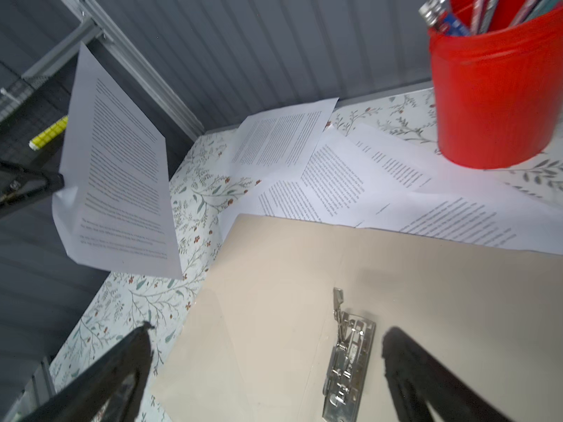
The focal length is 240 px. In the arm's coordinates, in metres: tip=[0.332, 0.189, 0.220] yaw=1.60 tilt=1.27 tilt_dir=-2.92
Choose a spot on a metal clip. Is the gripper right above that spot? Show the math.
Metal clip: pixel (344, 381)
Spot straight below the gripper: (375, 397)
Error right in the picture ≈ -0.026 m
Error up in the picture ≈ 0.013 m
Picture right, in the arm's axes = (cos(yaw), sin(yaw)) = (cos(1.60), sin(1.60)) = (-0.029, 1.000)
Picture up, in the arm's axes = (-sin(yaw), cos(yaw)) = (-1.000, -0.029)
Move = error right × picture right + error up × picture up = -0.026 × (-0.029, 1.000) + 0.013 × (-1.000, -0.029) = (-0.012, -0.026) m
New position = tip + move = (0.332, 0.189) + (-0.012, -0.026) = (0.320, 0.163) m
Distance to move = √((-0.012)² + (-0.026)²) = 0.029 m
Lined up (within 0.02 m)? 0.029 ≥ 0.02, so no
